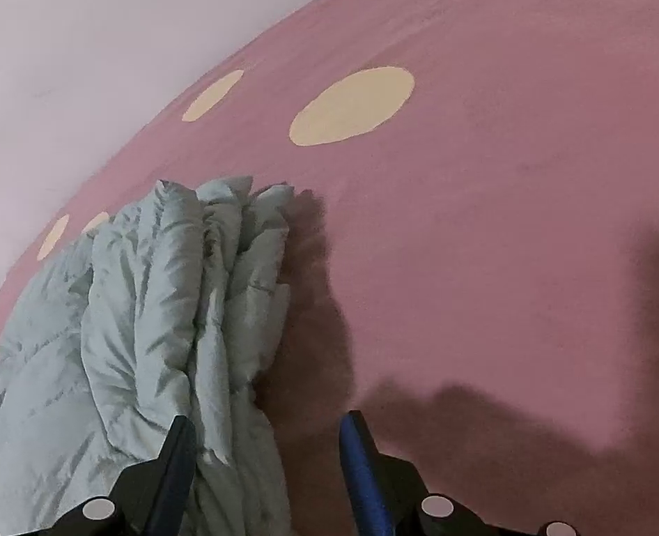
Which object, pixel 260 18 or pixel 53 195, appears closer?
pixel 260 18

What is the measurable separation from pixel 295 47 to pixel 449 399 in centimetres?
47.5

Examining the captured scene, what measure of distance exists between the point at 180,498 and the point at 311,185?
0.213 m

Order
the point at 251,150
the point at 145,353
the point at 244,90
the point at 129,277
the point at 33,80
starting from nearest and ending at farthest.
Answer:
1. the point at 145,353
2. the point at 129,277
3. the point at 251,150
4. the point at 244,90
5. the point at 33,80

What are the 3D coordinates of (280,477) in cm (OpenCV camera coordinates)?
(-1.7, 7.7, 14.5)

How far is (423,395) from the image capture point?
0.148 meters

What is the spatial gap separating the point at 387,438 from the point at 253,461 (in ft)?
0.163

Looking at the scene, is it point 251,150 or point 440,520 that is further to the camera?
point 251,150

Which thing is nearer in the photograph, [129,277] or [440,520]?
[440,520]

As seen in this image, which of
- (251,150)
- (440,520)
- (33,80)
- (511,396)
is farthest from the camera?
(33,80)

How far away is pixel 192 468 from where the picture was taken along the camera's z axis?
10.2cm

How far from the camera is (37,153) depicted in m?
0.757

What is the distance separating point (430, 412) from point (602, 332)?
6.9 cm

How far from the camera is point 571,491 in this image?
0.331ft

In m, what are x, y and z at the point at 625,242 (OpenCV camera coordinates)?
(0.115, -0.014, 0.136)

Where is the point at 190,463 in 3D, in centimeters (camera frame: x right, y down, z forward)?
(-3.6, 5.2, 10.1)

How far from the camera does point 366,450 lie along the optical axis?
96 mm

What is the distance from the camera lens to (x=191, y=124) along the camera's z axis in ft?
1.730

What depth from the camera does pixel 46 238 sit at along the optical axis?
2.354ft

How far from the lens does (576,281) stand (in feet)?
0.462

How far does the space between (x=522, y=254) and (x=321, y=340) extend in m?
0.095

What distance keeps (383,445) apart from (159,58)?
2.564 feet

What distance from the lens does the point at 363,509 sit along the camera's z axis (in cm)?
8.1
